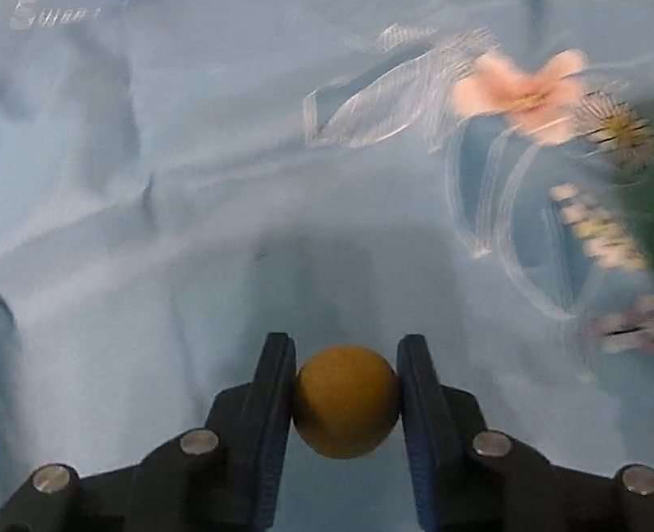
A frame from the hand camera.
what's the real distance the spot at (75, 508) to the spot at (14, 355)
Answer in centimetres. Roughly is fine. 17 cm
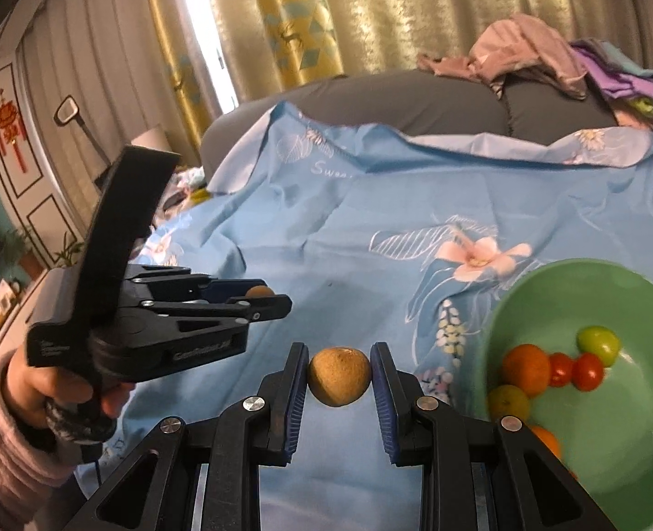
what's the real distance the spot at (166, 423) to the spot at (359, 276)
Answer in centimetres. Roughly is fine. 27 cm
